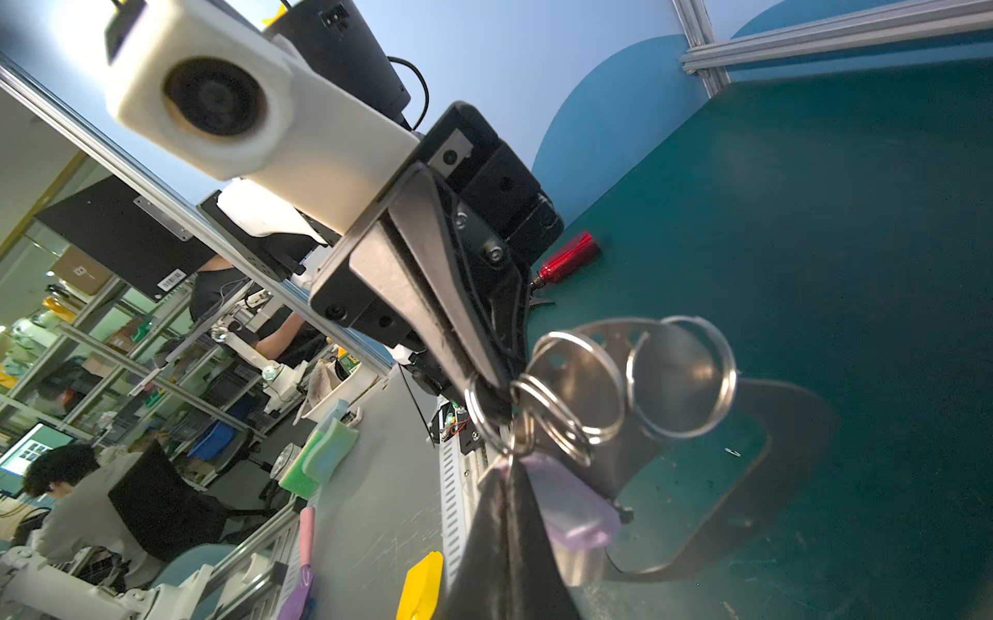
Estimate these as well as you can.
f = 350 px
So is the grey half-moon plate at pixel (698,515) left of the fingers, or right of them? Right.
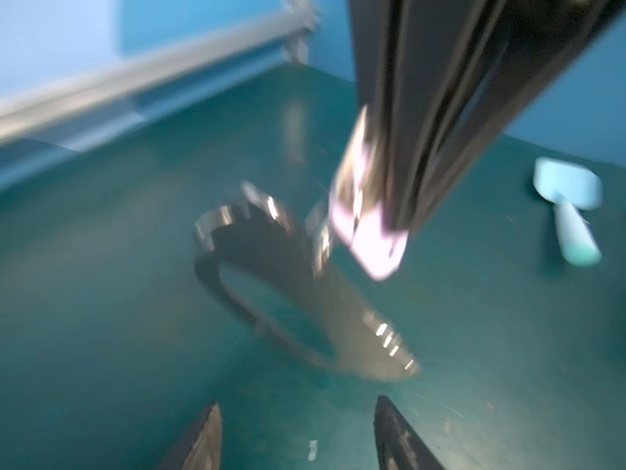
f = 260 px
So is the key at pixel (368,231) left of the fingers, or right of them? Right.
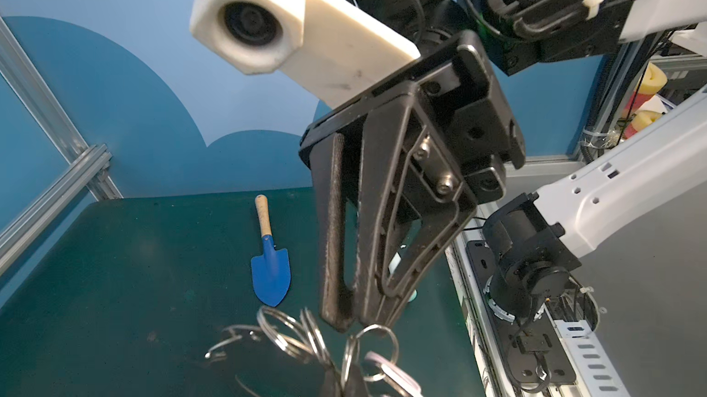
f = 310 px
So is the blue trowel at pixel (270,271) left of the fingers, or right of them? Left.
